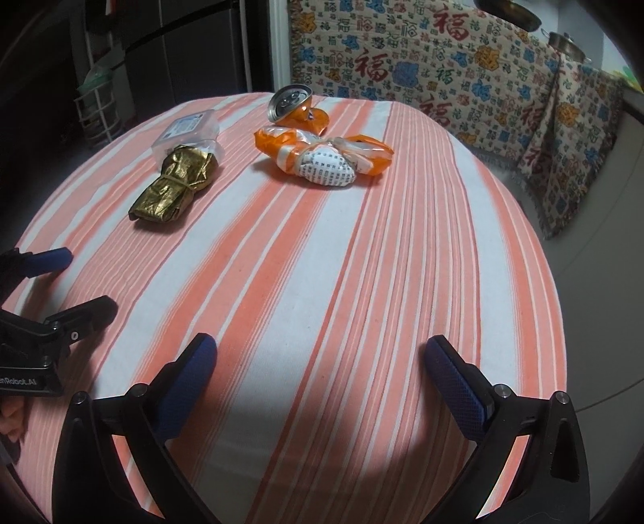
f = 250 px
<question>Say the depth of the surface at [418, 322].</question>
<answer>Approximately 11.3 centimetres.</answer>
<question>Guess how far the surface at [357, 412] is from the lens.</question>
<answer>Approximately 8.9 centimetres.</answer>
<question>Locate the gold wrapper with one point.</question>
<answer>[177, 183]</answer>
